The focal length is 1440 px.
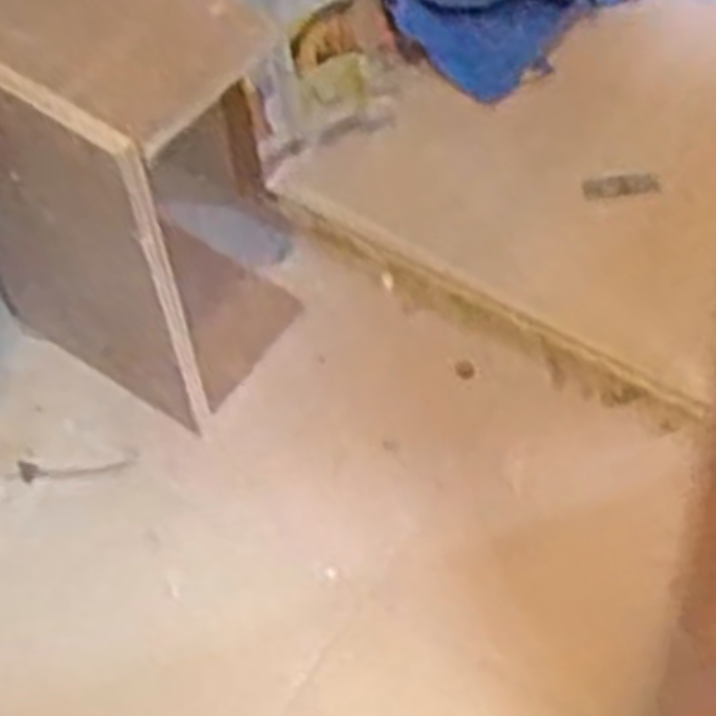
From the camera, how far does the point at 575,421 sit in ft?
4.417

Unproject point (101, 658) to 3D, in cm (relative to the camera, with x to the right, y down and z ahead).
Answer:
(-22.0, 25.9, 124.0)

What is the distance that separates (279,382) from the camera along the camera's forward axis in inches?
53.00

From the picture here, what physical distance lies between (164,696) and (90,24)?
1.808 feet

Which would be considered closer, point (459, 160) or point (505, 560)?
point (505, 560)

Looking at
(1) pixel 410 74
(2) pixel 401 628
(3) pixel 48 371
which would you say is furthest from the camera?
(1) pixel 410 74

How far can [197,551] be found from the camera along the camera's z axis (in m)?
1.276

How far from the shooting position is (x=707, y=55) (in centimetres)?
151.2

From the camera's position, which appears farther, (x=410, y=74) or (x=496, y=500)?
(x=410, y=74)

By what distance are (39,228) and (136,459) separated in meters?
0.238

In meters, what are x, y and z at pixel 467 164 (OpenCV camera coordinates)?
(0.113, -0.197, 1.488)

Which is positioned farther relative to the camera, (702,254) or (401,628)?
(702,254)

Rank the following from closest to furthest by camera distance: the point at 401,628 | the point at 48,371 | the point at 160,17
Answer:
the point at 160,17, the point at 401,628, the point at 48,371

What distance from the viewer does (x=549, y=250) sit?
1.465 meters

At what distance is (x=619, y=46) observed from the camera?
1528 millimetres

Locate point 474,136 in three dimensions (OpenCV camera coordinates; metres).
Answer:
(0.121, -0.227, 1.501)

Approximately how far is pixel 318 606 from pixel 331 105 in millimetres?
515

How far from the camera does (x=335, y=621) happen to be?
1251 millimetres

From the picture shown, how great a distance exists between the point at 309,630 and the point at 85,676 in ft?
0.638

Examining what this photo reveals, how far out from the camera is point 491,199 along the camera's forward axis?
147.6 cm

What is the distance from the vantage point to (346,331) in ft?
4.484

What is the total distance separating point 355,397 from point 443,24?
0.463 metres

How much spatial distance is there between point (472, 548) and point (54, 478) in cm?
39.8
